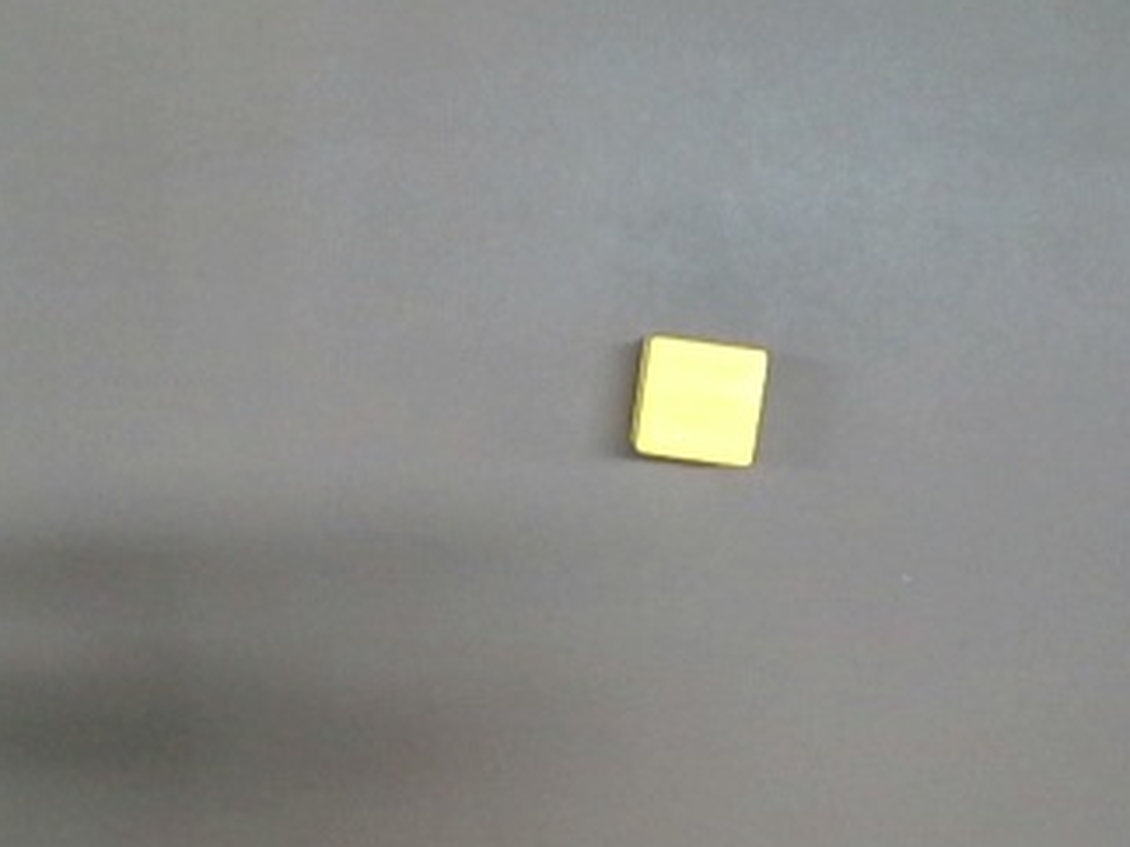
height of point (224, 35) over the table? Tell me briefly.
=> Point (224, 35) is 0.0 cm above the table.
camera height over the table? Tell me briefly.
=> The lens's height over the table is 62.1 cm.
